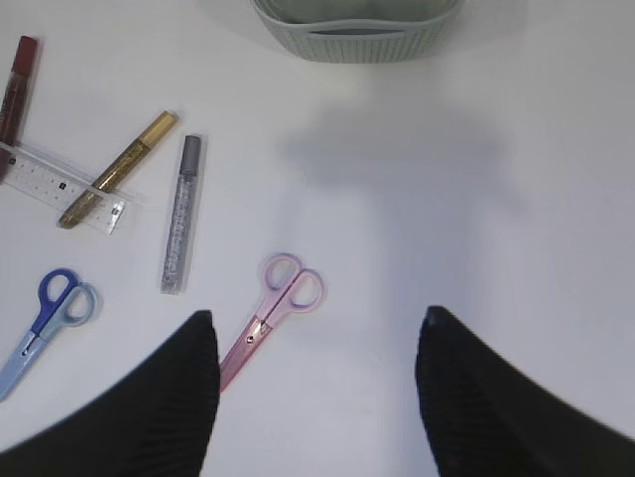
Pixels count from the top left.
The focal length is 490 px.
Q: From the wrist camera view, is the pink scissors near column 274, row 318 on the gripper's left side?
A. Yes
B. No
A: A. Yes
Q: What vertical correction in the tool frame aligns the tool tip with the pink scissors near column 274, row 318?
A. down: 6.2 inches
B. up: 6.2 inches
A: A. down: 6.2 inches
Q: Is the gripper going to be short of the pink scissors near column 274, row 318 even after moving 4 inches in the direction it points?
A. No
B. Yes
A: B. Yes
